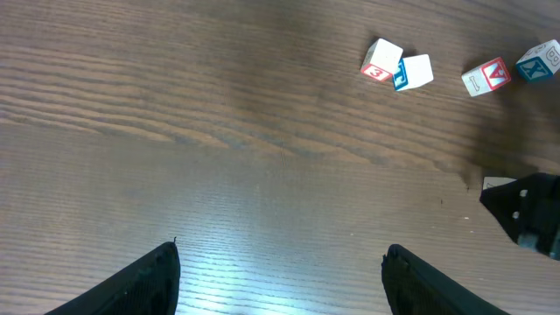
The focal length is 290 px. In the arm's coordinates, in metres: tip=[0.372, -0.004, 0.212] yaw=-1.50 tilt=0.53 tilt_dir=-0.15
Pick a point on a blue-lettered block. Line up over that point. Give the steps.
Blue-lettered block: at (534, 70)
Going straight down, the gripper lands at: (255, 200)
Error right in the picture ≈ 0.330 m
Error up in the picture ≈ 0.157 m
Picture right, in the arm's axes = (cos(yaw), sin(yaw)) = (cos(-1.50), sin(-1.50)) = (0.071, -0.997)
Picture up, in the arm's axes = (-sin(yaw), cos(yaw)) = (0.997, 0.071)
Move = error right * picture right + error up * picture up = 0.330 * (0.071, -0.997) + 0.157 * (0.997, 0.071) = (0.180, -0.318) m
New position = tip + move = (0.372, -0.004) + (0.180, -0.318) = (0.552, -0.322) m
Length of the move = sqrt(0.180^2 + (-0.318)^2) = 0.365 m
Already lined up (within 0.02 m)? 0.365 >= 0.02, so no
